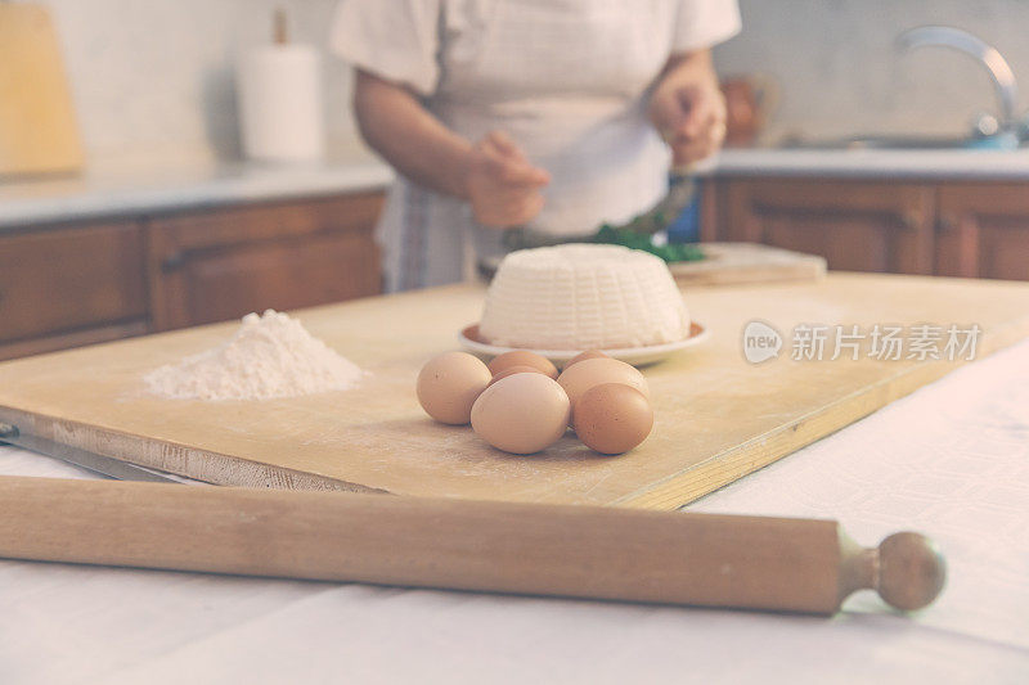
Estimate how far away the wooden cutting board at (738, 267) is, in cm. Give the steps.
Edge pixels: (668, 266), (826, 262)
Actual size ≈ 21.7 cm
Size in pixels = sqrt((826 - 668)^2 + (266 - 262)^2) = 158 px
Focal length ≈ 1100 px
Depth = focal length * actual size / size in pixels = 1100 * 21.7 / 158 = 151.1 cm
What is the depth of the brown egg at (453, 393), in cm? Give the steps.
Edge pixels: (415, 382), (490, 382)
Actual size ≈ 5.5 cm
Size in pixels = 490 - 415 = 75 px
Depth = focal length * actual size / size in pixels = 1100 * 5.5 / 75 = 80.7 cm
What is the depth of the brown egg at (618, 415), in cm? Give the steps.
Edge pixels: (572, 419), (654, 419)
Actual size ≈ 5.4 cm
Size in pixels = 654 - 572 = 82 px
Depth = focal length * actual size / size in pixels = 1100 * 5.4 / 82 = 72.4 cm
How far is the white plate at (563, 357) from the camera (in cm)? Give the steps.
Edge pixels: (457, 340), (708, 339)
Actual size ≈ 22.8 cm
Size in pixels = sqrt((708 - 457)^2 + (340 - 339)^2) = 251 px
Depth = focal length * actual size / size in pixels = 1100 * 22.8 / 251 = 99.9 cm
